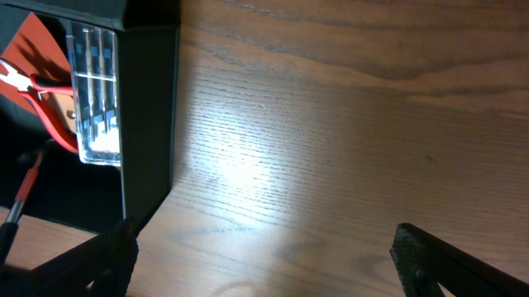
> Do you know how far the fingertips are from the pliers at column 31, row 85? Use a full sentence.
The gap between the jaw tips and the pliers at column 31, row 85 is about 10.3 in.
